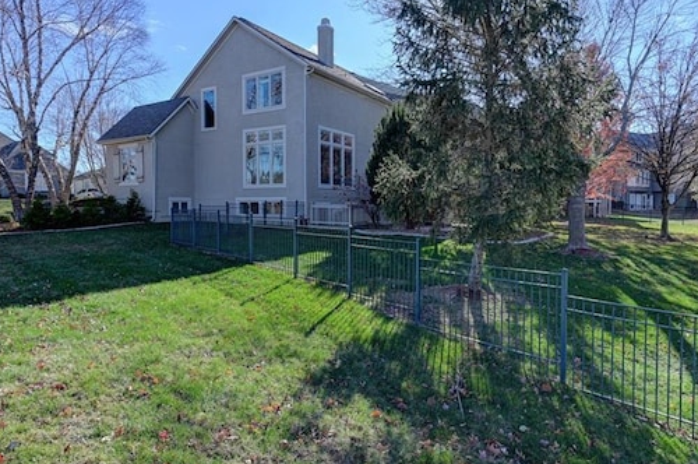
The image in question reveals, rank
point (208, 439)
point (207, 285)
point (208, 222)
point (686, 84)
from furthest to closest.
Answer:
point (686, 84) > point (208, 222) > point (207, 285) > point (208, 439)

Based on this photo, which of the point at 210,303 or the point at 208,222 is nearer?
the point at 210,303

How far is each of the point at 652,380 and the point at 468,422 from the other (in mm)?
2699

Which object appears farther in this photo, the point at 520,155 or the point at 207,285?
the point at 207,285

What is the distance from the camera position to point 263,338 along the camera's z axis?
6464 mm

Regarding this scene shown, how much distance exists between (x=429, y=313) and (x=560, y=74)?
14.5ft

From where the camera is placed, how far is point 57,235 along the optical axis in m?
16.9

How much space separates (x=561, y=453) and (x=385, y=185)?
18.9 feet

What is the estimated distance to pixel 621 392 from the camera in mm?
5069

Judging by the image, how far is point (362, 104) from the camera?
21.5 m

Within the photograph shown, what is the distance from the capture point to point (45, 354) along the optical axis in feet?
18.4

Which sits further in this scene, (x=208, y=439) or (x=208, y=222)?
(x=208, y=222)

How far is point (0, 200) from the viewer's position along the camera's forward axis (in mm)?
45625

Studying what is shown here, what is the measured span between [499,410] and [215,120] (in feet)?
63.6

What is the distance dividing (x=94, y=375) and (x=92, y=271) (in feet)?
20.3

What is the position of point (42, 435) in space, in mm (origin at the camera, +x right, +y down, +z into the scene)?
(-2543, 1692, 3948)

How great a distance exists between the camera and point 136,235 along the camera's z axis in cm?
1654

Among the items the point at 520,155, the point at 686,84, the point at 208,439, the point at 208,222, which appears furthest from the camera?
the point at 686,84

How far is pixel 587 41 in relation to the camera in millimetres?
15369

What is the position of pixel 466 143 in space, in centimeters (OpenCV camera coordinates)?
(217, -162, 840)

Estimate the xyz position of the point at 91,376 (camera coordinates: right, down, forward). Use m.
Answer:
(-2.74, 1.54, 5.05)

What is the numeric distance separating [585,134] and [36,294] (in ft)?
33.5

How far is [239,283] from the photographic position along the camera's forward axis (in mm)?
9641
